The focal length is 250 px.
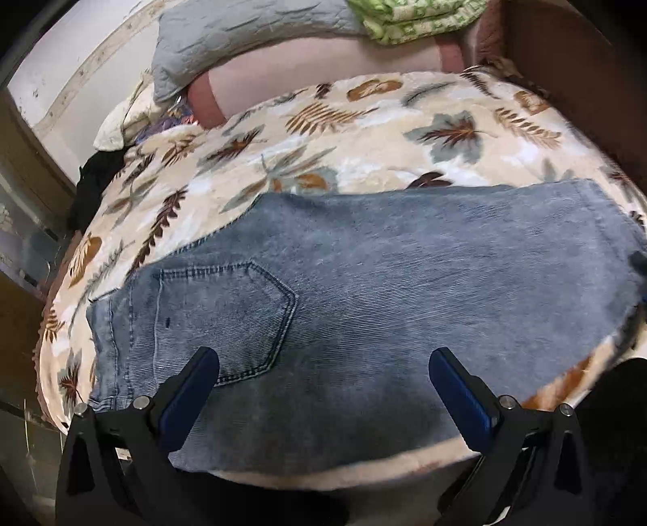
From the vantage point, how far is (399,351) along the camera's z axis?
6.10 inches

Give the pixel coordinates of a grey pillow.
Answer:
(242, 36)

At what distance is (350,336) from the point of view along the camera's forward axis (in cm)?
16.7

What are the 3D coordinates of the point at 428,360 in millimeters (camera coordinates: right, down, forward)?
(70, 55, 147)

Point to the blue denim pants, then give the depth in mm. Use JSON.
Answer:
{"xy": [363, 291], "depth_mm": 181}

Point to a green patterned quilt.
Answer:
(417,20)

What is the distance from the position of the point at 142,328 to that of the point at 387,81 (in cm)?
66.4

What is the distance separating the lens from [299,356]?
167mm

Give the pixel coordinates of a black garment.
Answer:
(97, 179)

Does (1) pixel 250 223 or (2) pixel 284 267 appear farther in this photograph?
(1) pixel 250 223

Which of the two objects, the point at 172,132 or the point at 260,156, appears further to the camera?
the point at 172,132

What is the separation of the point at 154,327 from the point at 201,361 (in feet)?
0.415

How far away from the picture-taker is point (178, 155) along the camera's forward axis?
1.618ft

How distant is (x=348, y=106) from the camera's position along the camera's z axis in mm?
389

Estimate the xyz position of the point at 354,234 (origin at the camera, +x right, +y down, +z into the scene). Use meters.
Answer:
(0.028, -0.039, 0.216)

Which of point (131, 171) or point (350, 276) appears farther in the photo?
point (131, 171)

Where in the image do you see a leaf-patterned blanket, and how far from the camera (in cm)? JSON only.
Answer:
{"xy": [324, 133], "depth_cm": 34.7}

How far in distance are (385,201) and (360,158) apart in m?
0.110

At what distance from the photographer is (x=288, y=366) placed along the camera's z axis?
0.539ft

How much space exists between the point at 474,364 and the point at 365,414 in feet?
0.266

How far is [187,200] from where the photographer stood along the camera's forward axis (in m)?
0.345

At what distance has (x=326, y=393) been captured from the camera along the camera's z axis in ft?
0.491
